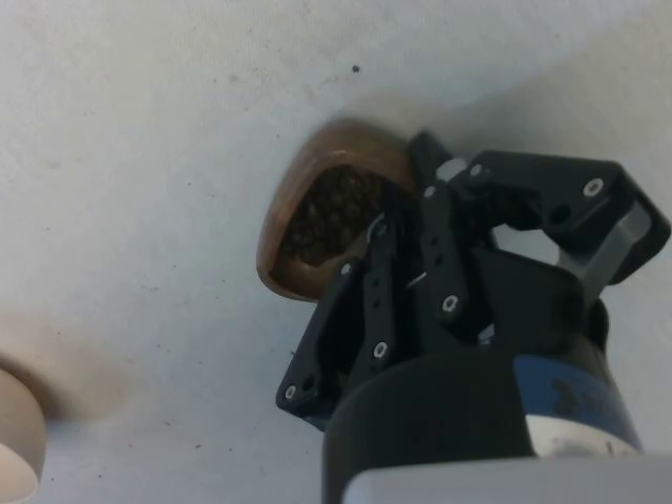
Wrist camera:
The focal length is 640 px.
the spot at (141, 397) distance from viewpoint (cm) = 41.8
the spot at (50, 224) distance from viewpoint (cm) = 31.2
the spot at (141, 442) distance from viewpoint (cm) = 46.2
